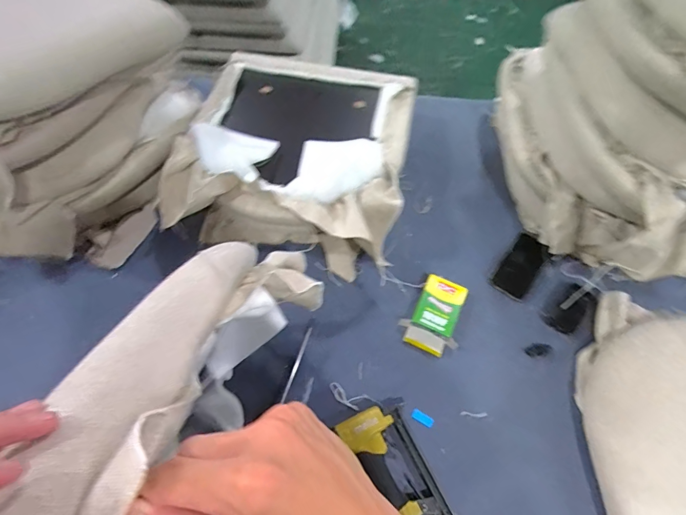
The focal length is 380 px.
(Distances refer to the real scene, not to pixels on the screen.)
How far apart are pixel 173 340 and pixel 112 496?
108 mm

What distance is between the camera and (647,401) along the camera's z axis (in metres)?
0.586

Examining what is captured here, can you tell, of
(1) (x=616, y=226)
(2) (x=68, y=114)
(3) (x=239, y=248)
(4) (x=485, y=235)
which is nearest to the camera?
(3) (x=239, y=248)

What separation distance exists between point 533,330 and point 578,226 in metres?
0.217

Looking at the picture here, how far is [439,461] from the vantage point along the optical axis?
0.619 meters

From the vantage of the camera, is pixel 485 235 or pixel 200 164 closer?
pixel 200 164

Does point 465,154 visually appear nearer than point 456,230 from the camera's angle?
No

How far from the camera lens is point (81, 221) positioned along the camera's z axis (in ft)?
2.590

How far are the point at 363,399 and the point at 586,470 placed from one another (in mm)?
372

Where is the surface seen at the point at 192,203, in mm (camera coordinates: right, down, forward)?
(-280, -99, 699)

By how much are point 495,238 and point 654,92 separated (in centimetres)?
37.8

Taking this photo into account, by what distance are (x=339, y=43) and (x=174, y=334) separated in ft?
7.171

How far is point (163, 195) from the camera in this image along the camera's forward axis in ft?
2.450

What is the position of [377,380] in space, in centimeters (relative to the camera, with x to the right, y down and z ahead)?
(6.2, 22.4, 68.8)

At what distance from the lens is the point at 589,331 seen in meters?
0.733

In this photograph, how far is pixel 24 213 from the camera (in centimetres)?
68.5

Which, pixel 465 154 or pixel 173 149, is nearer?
pixel 173 149

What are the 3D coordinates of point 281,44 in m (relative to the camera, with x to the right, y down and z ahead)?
(-0.221, -0.761, 1.348)

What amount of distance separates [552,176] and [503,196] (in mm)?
178

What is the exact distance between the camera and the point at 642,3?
20.70 inches

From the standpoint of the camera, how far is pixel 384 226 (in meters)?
0.708

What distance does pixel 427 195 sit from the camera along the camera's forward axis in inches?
34.28

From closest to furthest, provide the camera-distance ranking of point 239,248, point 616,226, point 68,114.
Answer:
point 239,248, point 68,114, point 616,226
